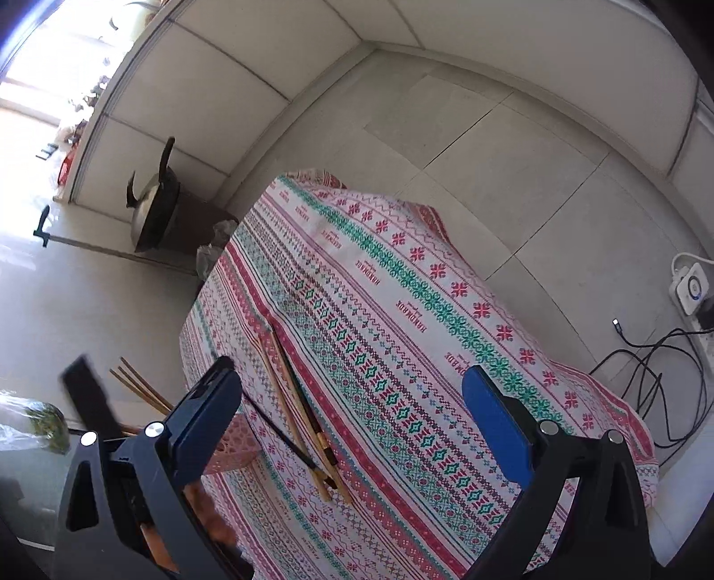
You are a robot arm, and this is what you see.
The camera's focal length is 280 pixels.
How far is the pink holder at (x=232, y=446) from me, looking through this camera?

30.4 cm, roughly.

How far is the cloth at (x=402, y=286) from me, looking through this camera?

27.0 cm, roughly.

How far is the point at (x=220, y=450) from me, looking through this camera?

28.5 cm, roughly.

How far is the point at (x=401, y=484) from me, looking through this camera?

21.8 cm, roughly.

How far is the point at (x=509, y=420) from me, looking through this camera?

7.1 cm, roughly.

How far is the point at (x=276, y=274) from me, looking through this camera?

37.3 cm, roughly.

